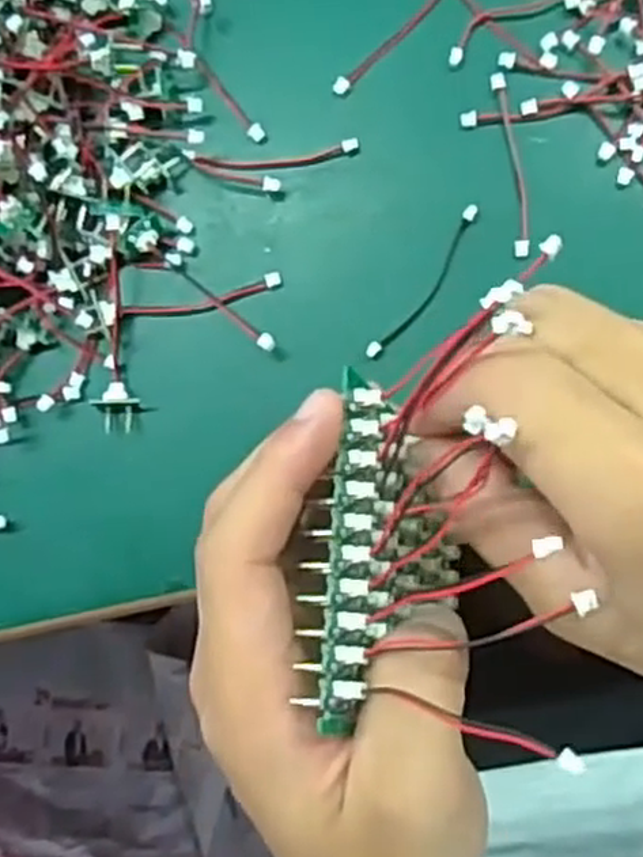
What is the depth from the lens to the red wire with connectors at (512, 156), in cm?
30.1
